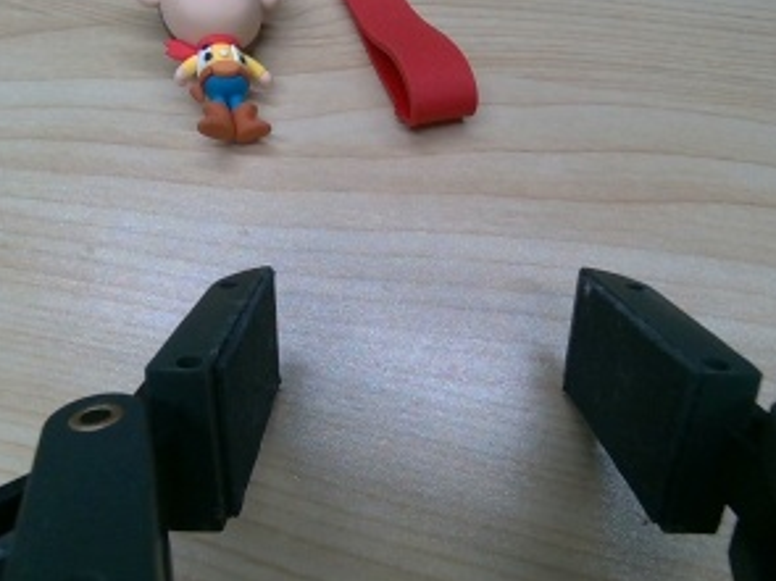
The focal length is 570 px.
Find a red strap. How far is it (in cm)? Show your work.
Pixel: (419, 61)
Opposite edges: (371, 60), (438, 29)
Span in the image = sqrt((438 - 371)^2 + (60 - 29)^2) = 74 px
True span: about 1.9 cm
Depth = focal length * true span / span in the image = 570 * 1.9 / 74 = 14.6 cm
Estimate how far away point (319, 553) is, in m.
0.096
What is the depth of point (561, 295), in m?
0.119
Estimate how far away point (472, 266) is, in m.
0.122
